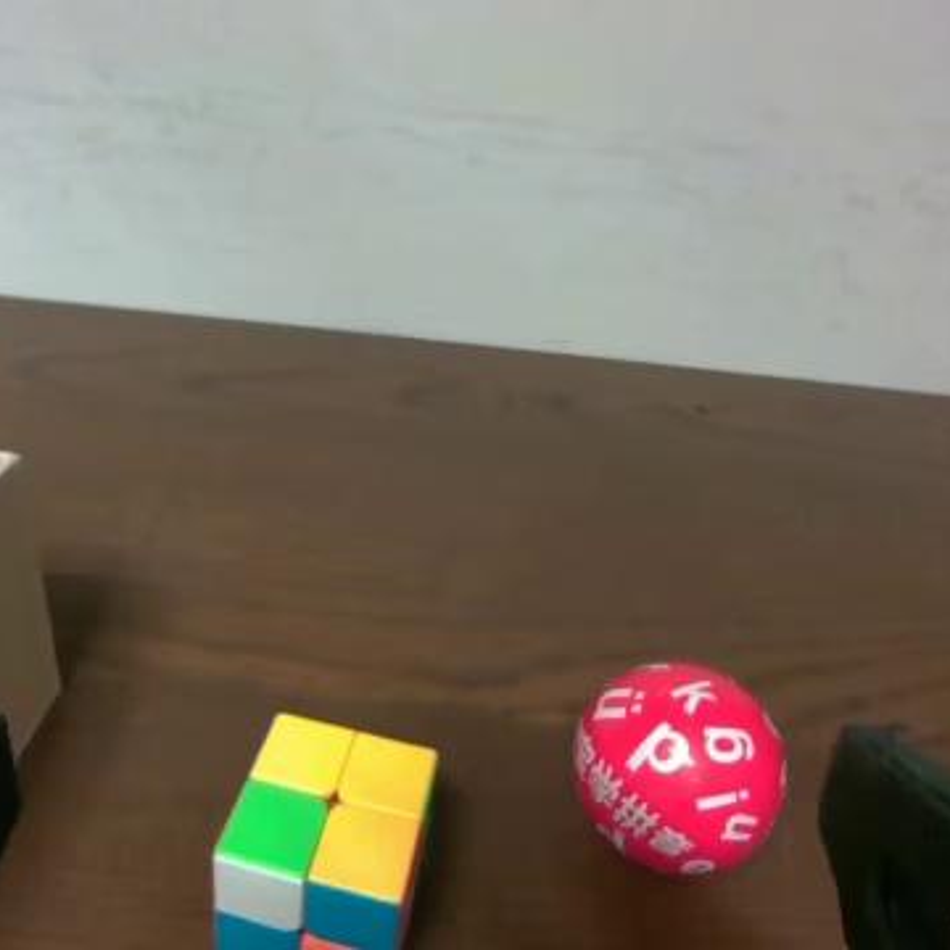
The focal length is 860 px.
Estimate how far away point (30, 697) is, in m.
0.291
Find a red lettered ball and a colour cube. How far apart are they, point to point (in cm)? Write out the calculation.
Red lettered ball: at (682, 769), depth: about 24.1 cm
Colour cube: at (317, 853), depth: about 21.2 cm
Difference across the image: about 10.0 cm
Depth difference = 24.1 - 21.2 = 2.9 cm
Distance = sqrt(difference across the image^2 + depth difference^2) = sqrt(10.0^2 + 2.9^2) = 10.4 cm
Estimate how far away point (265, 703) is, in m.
0.318
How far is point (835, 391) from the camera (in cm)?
60.7
